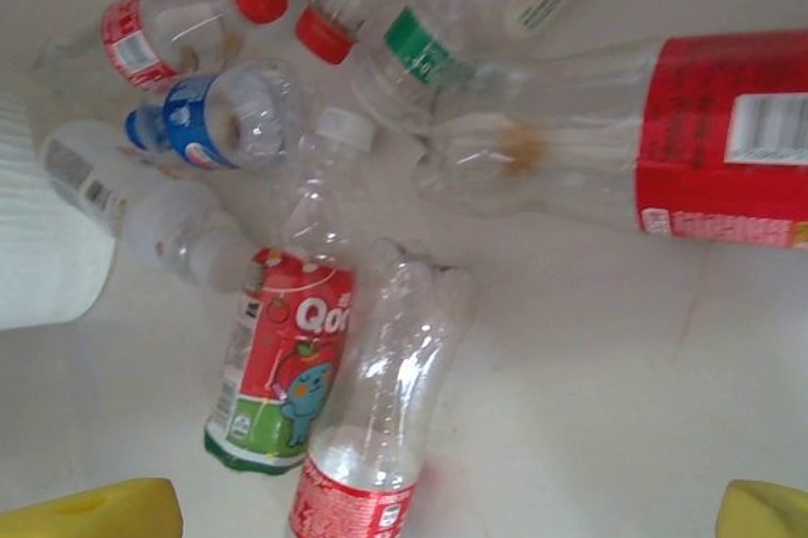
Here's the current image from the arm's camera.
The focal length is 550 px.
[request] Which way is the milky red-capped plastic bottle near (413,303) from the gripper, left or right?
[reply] Left
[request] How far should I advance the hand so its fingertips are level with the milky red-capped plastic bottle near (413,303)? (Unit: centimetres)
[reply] 16.2 cm
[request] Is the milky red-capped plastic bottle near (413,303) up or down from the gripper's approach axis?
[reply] Down
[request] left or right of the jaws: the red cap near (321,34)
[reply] Left
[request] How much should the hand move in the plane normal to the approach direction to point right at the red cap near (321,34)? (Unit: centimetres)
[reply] 6.7 cm left, 7.3 cm up
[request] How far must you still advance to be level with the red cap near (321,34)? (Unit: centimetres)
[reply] 25.5 cm
